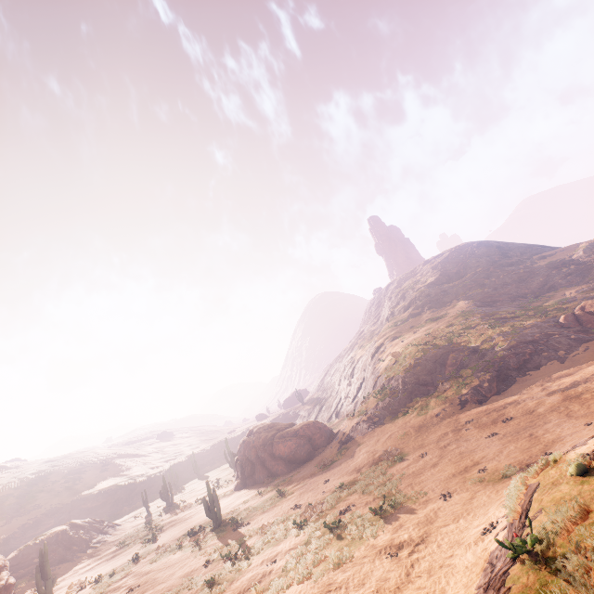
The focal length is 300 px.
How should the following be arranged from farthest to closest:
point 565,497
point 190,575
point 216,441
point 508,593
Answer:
point 216,441 > point 190,575 > point 565,497 > point 508,593

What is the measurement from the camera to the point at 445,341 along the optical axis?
110ft

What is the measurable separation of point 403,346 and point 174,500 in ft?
125

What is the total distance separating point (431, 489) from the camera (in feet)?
43.0

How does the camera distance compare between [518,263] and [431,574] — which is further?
[518,263]

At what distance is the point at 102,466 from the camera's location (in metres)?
67.6

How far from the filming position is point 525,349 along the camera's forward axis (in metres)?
25.9

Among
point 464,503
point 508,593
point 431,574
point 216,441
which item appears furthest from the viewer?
point 216,441

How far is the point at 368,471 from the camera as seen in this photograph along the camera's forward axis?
18844 mm

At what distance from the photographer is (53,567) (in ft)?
90.1

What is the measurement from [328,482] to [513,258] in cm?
5625

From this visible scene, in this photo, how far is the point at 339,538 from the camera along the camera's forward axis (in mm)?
12320

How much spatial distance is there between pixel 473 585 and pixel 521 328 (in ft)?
95.8

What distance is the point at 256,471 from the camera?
29.5 metres

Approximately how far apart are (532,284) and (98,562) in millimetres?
61227

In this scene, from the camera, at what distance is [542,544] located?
3.99 m

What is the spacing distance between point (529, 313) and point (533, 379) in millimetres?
14913

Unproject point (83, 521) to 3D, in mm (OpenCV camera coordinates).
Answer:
(-24603, 25777, 34156)

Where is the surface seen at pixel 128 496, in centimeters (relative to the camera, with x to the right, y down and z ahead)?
(-3102, 3666, 5469)

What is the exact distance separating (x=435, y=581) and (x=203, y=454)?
71.2 m

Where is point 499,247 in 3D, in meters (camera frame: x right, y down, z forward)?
(41.63, -10.19, 60.97)

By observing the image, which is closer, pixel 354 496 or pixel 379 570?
pixel 379 570

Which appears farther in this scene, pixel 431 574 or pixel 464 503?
pixel 464 503
